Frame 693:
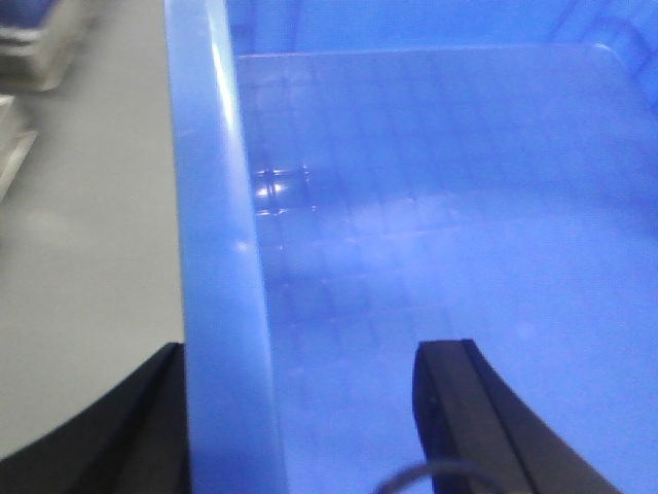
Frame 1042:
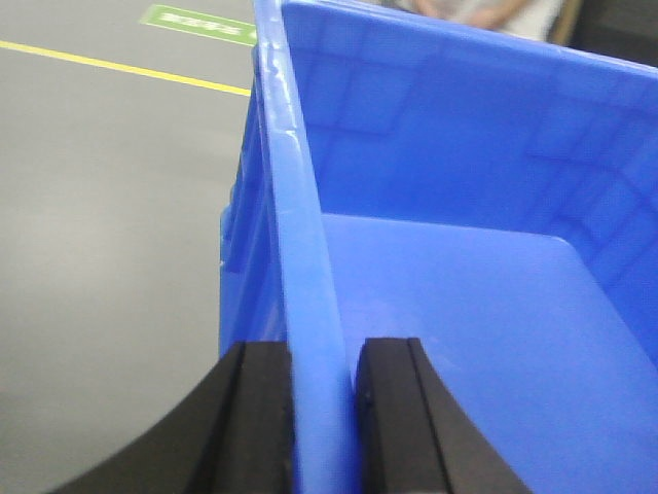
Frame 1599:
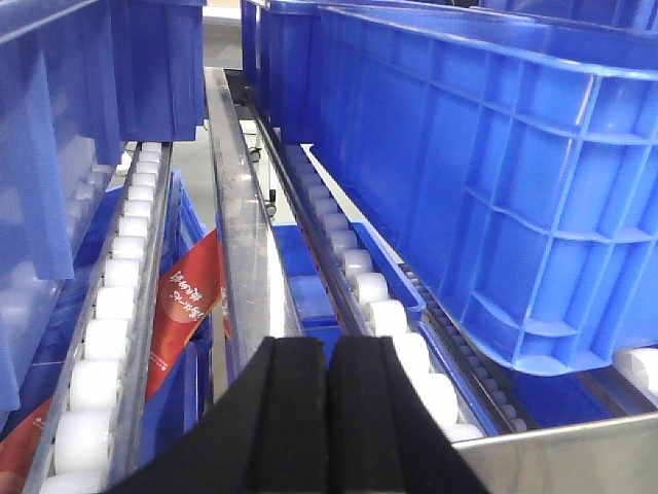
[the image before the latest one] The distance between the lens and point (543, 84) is 34.4 centimeters.
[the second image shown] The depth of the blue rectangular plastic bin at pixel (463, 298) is 38.2 centimeters.
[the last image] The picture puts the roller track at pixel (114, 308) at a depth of 31.8 centimeters.
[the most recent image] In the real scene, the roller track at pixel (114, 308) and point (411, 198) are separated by 21.4 centimeters, point to point.
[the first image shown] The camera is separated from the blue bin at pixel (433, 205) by 29.0 centimeters.
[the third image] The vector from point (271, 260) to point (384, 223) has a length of 11.2 centimeters.
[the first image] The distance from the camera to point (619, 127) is 34.4 centimeters.
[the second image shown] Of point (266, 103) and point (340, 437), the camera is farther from point (266, 103).
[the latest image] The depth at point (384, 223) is 42.2 centimeters.
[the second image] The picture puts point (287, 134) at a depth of 18.2 centimeters.
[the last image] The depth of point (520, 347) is 27.6 centimeters.
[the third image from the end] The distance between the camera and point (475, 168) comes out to 31.0 centimeters.
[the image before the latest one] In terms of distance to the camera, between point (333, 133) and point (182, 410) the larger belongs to point (333, 133).
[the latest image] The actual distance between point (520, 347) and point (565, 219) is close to 7.5 centimeters.
